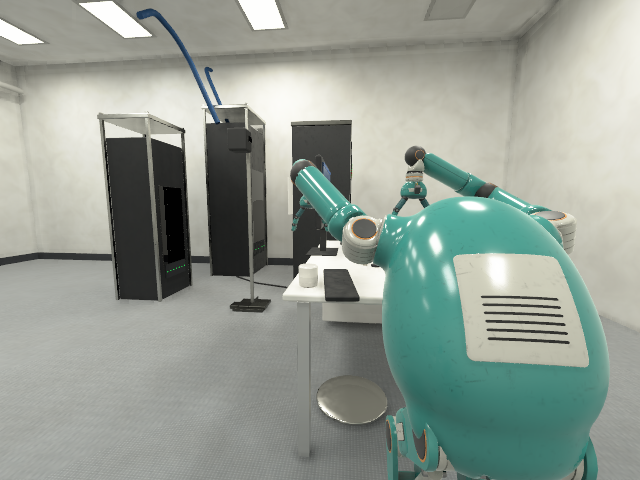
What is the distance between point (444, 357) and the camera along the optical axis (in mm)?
464

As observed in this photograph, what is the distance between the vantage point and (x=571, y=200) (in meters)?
3.22

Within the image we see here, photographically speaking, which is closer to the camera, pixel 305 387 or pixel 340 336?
pixel 305 387

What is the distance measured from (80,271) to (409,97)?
6.04 meters

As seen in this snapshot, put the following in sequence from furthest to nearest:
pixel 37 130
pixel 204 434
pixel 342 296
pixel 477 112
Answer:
pixel 37 130 → pixel 477 112 → pixel 204 434 → pixel 342 296

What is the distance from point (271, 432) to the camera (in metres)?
1.36

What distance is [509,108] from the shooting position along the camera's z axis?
4.42m

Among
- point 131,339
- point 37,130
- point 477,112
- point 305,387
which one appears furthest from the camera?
point 37,130

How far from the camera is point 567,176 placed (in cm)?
328.2

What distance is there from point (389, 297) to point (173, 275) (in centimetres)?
341.0

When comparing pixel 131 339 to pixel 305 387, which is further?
pixel 131 339

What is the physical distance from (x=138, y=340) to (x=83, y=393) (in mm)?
647

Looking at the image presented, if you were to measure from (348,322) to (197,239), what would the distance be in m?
3.72

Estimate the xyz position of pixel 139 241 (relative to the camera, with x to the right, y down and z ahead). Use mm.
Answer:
(-2011, 17, 3131)

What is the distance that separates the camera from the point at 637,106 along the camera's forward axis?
2.49 metres

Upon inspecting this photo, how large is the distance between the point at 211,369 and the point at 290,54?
4.82 m

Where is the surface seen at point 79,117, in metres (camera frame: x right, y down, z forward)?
(-4.426, -2.254, 5.171)

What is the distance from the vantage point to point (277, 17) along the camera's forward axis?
12.287ft

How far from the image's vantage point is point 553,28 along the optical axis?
3.55 metres

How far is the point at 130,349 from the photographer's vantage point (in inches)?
84.04

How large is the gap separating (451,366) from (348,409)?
1.24 meters

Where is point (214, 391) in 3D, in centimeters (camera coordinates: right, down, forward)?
(-62.3, 89.5, 166.0)

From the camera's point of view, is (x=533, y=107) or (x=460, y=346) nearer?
(x=460, y=346)
